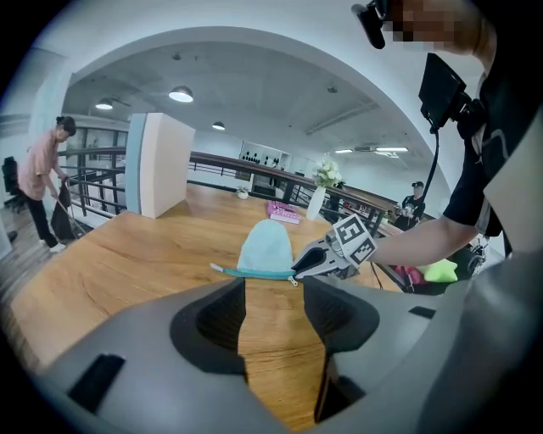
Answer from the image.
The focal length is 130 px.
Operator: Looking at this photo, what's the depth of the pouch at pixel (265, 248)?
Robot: 32.2 cm
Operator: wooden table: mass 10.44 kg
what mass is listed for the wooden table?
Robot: 10.44 kg
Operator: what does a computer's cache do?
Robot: It keeps frequently used data close at hand so it can be read faster.
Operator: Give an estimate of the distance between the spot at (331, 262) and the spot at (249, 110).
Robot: 549.5 cm
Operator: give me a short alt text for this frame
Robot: Gripper view of a wooden table in an open office
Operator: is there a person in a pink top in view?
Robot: Yes, someone in a pink top is standing on the left.
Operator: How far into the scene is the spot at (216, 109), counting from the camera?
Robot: 368.0 cm
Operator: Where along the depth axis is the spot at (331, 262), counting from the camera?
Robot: 26.0 cm
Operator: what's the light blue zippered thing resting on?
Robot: It's on the wooden table.
